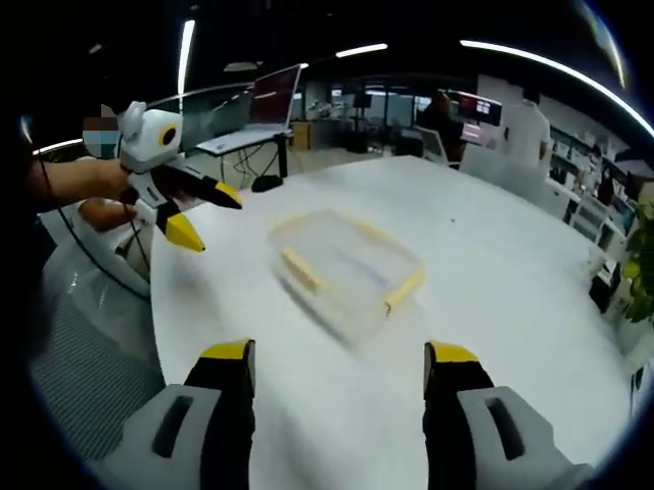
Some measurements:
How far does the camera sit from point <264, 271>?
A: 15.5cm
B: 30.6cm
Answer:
B
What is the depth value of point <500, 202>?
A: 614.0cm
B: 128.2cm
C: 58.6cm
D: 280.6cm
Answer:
C
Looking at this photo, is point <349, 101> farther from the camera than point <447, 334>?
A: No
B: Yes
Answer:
B
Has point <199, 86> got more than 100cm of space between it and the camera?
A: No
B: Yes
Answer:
B
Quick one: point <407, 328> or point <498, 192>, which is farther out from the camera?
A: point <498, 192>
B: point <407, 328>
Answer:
A
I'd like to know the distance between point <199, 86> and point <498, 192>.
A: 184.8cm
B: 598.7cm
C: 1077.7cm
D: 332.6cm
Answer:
B
